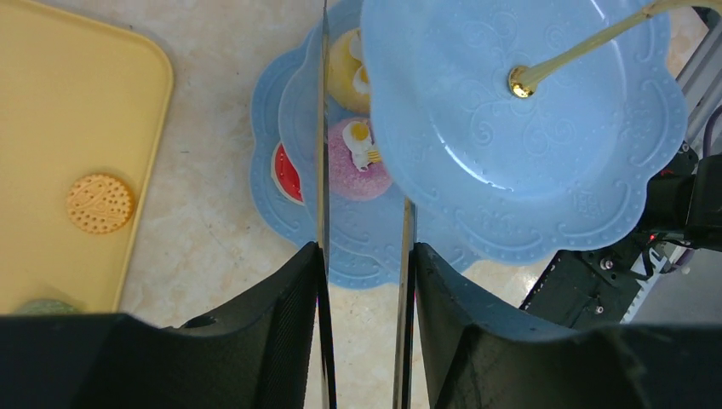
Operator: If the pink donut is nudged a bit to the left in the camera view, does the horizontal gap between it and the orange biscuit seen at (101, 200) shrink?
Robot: Yes
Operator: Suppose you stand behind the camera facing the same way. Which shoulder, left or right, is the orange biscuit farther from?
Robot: Right
